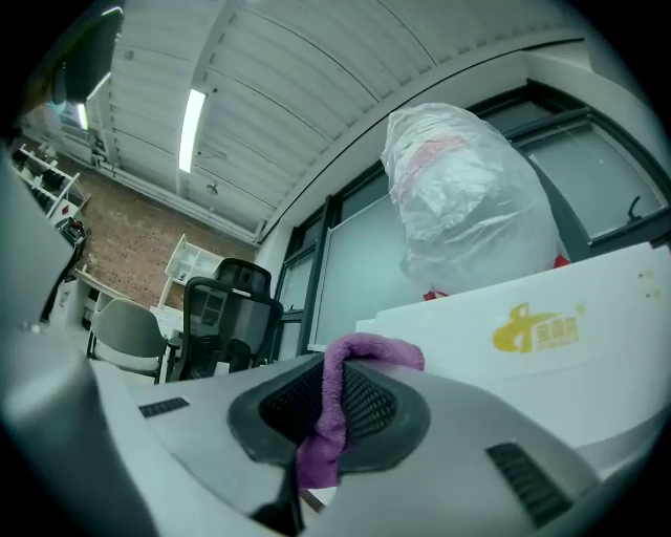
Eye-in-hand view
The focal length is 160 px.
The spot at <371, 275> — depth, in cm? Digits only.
105.0
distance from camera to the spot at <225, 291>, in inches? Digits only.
25.6
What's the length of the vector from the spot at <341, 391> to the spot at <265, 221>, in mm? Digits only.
3199
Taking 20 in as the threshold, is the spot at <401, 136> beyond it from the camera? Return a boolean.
False
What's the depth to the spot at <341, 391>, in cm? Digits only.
9.4
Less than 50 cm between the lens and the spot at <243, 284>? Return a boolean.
False
